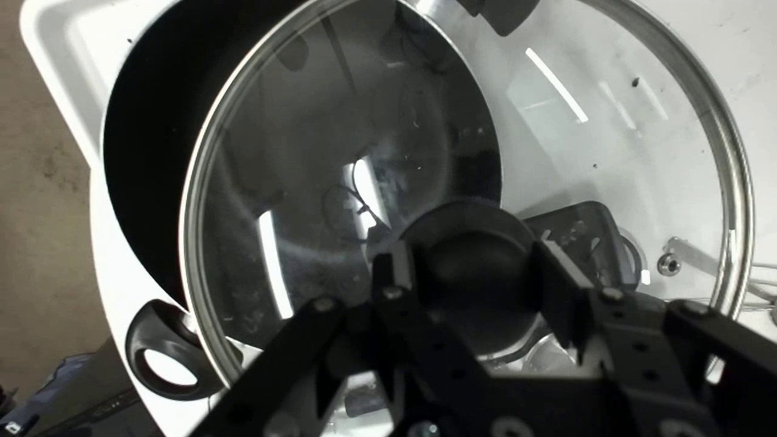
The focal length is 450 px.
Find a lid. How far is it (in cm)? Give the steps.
Location: (392, 111)
Edges: (183, 204), (735, 129)
Apparent size = √((735 − 183)² + (204 − 129)²) = 557 px
Physical size ≈ 23.6 cm
Depth = focal length × physical size ÷ apparent size = 450 × 23.6 ÷ 557 = 19.1 cm
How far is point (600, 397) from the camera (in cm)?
9.1
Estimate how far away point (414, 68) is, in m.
0.194
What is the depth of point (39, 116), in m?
1.259
